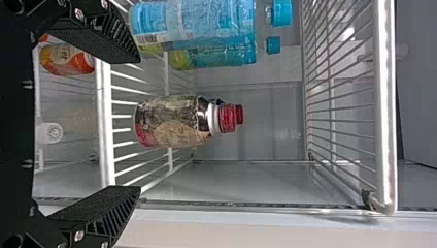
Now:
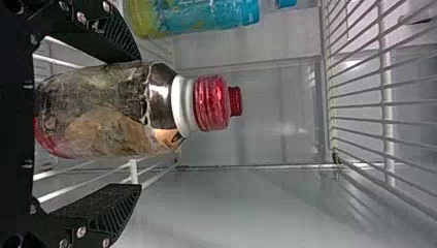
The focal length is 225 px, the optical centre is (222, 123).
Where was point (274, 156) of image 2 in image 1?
[266, 154]
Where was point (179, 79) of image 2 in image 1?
[211, 105]
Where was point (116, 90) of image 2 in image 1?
[181, 111]
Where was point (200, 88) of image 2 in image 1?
[222, 111]
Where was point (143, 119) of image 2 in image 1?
[194, 126]
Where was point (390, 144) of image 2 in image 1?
[333, 144]
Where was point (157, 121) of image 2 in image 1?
[200, 127]
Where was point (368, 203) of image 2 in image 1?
[320, 181]
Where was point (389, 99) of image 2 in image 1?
[333, 117]
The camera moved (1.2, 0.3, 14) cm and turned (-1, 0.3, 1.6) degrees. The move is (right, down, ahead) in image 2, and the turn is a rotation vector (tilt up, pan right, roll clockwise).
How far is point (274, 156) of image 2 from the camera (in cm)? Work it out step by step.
Match in image 1: (266, 154)
Lens distortion: small
Without the rotation = (266, 154) rotated by (1, -0.3, -1.6) degrees = (265, 149)
Parallax in x = 265 - 274 = -9 px, too small to triangulate
Depth ≈ 41.3 cm
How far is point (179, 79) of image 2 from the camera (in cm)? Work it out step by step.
Match in image 1: (211, 105)
Lens distortion: small
Without the rotation = (211, 105) rotated by (1, -0.3, -1.6) degrees = (209, 101)
Parallax in x = 209 - 179 = 30 px
Pixels from centre = 209 - 222 = -13 px
Depth = (focal length * move right - pixels from centre * move ahead) / parallax = (225 * 1.2 - (-13) * 14) / 30 = (270 - (-182)) / 30 = 452 / 30 = 15.1 cm
